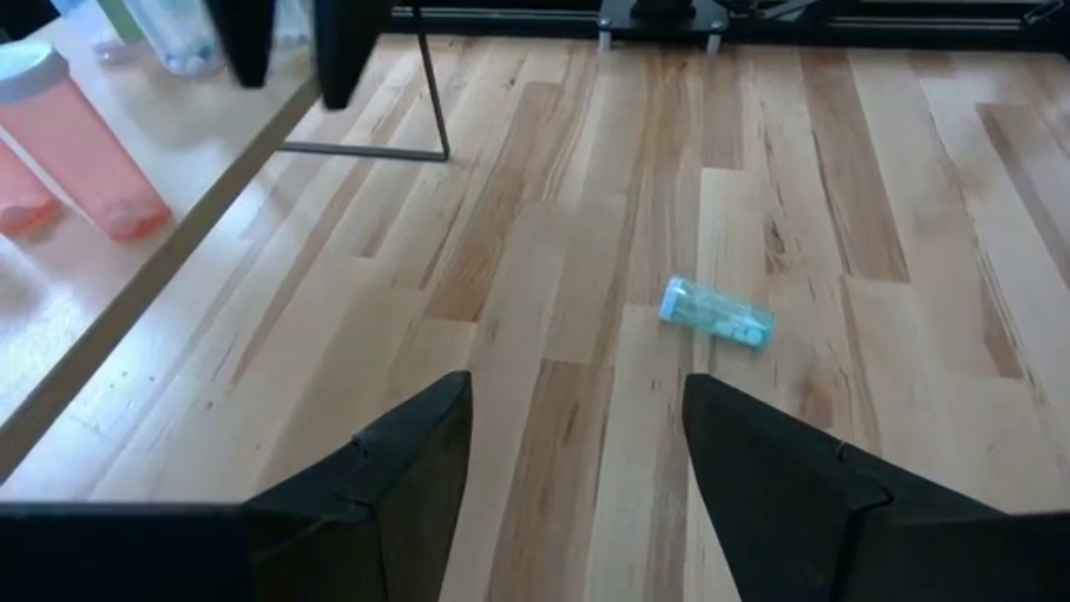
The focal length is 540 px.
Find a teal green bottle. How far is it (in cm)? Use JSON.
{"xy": [696, 306], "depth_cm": 31.5}
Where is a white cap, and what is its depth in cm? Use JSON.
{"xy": [35, 67], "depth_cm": 15.7}
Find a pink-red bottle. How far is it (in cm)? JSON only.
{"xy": [50, 117], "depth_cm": 16.5}
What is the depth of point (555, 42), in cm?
55.7
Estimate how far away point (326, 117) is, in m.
0.499
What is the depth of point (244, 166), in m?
0.226
